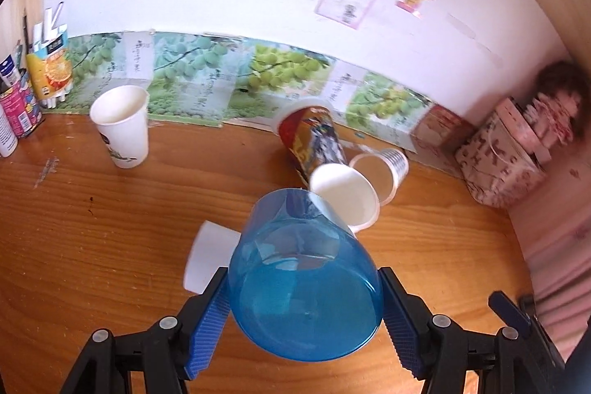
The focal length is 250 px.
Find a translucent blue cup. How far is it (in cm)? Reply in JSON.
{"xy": [305, 290], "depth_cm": 8.3}
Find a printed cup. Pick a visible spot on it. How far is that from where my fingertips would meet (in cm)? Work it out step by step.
Where the fingertips would meet: at (302, 272), depth: about 13.1 cm
Printed cup: at (302, 125), depth: about 29.6 cm
Ahead = object depth - fingertip depth = 29.6 - 13.1 = 16.5 cm
Right of the fingertips: about 0.0 cm
Down from the fingertips: about -13.3 cm
Distance = sqrt(ahead^2 + right^2 + down^2) = sqrt(16.5^2 + 0.0^2 + (-13.3)^2) = 21.2 cm
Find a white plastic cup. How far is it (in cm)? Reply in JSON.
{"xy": [385, 168], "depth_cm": 31.0}
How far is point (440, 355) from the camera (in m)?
0.055
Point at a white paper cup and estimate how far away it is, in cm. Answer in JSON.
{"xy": [120, 116], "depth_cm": 23.7}
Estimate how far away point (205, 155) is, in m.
0.310
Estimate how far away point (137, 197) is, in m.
0.249
